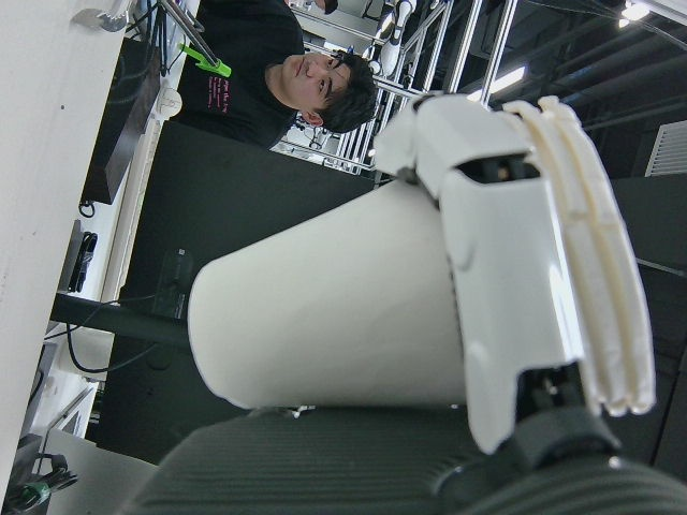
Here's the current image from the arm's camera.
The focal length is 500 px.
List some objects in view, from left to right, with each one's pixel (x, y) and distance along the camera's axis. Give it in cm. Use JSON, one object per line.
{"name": "black cable", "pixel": [120, 65], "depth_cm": 61.7}
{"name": "black cable", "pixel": [160, 30], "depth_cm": 73.5}

